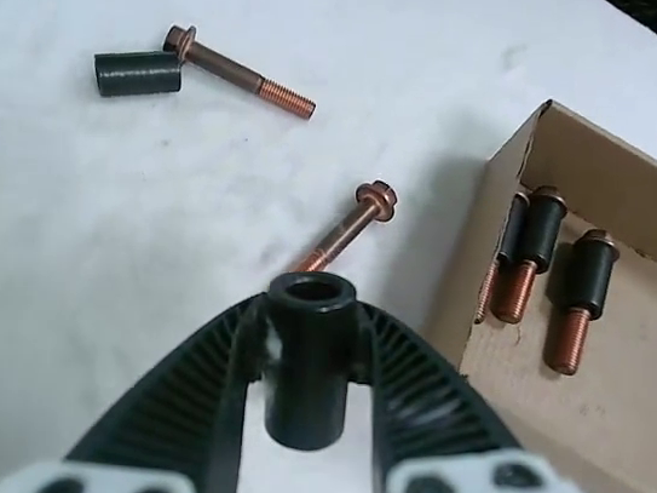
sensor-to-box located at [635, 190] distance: 25.9 cm
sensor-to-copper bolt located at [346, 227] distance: 23.8 cm
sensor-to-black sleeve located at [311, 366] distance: 11.7 cm
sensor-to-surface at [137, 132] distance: 24.0 cm
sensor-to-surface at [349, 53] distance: 29.7 cm
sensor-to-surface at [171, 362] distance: 10.5 cm
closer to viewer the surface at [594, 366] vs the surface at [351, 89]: the surface at [594, 366]
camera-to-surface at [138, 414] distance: 9.1 cm
